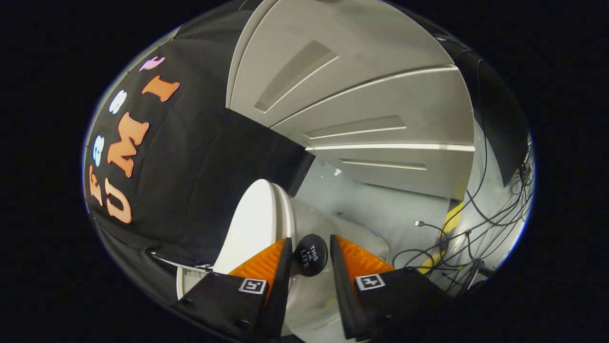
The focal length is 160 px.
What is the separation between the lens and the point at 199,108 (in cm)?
56.8

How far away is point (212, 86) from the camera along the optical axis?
0.556 m

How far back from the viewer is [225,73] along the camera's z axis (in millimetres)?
556

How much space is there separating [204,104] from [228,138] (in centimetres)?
26.6

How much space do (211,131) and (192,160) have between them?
197mm

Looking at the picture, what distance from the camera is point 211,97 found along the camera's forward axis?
581 mm

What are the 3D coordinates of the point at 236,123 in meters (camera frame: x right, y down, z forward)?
(-0.390, -0.332, 0.721)

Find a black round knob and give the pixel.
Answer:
[310,254]

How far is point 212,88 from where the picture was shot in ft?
1.847

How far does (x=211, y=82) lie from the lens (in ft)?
1.768

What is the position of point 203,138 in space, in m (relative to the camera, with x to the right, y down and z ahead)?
(-0.544, -0.234, 0.647)

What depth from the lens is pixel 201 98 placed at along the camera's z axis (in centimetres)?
55.1

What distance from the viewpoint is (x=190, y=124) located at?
573mm
